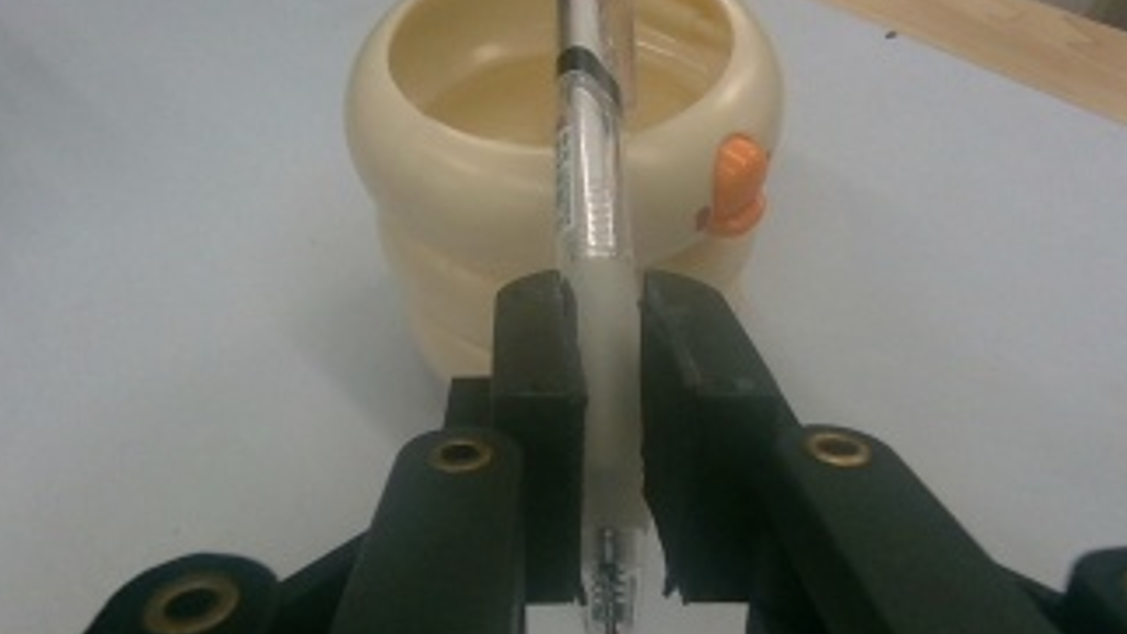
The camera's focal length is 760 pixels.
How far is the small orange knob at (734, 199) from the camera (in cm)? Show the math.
Real size ~ 2.2 cm
Opposite edges: (729, 237), (745, 133)
Size in pixels = sqrt((745 - 729)**2 + (237 - 133)**2) = 105 px
Distance from the camera = focal length * real size / size in pixels = 760 * 2.2 / 105 = 15.9 cm
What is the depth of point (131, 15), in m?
0.37
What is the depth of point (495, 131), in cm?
22.6
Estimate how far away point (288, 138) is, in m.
0.31
